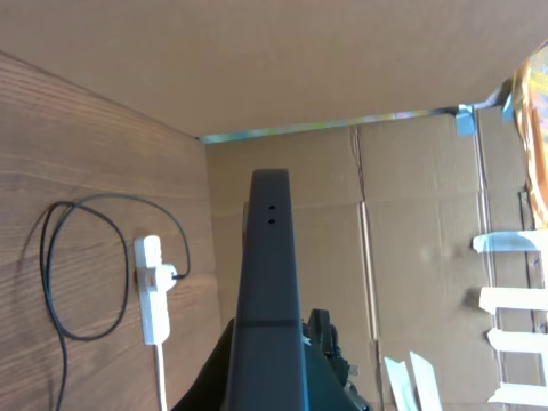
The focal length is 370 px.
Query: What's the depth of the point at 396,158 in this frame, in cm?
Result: 100.1 centimeters.
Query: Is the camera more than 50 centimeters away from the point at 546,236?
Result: Yes.
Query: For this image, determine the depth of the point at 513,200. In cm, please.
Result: 94.1 centimeters.
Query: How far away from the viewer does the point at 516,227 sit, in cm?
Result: 93.8 centimeters.
